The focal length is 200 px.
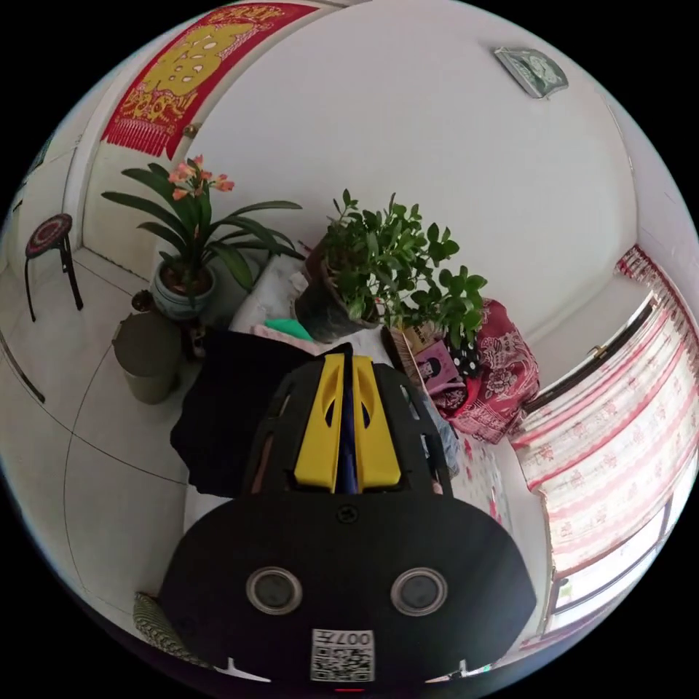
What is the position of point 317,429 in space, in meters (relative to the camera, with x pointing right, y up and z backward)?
(-0.013, -0.029, -0.076)

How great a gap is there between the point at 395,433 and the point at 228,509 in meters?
0.063

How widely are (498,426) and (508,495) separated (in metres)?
0.651

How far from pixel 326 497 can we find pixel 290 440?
2.7cm

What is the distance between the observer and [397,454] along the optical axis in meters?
0.068

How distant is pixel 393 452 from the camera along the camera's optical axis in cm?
6.8

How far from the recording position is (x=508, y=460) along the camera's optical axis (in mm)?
1310

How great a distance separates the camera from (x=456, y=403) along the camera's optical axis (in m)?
0.985

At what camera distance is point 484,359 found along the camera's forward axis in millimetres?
1077

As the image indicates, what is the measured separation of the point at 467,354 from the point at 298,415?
1.173 meters

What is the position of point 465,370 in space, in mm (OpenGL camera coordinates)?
(607, -82, -1000)

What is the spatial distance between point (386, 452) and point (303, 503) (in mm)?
34

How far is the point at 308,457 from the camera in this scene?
6.6 cm

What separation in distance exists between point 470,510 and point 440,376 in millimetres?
1047

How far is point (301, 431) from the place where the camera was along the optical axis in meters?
0.074

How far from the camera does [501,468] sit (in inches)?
52.56

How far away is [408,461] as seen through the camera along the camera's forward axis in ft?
0.212

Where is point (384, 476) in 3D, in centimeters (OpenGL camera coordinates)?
(1.1, -4.0, -6.1)
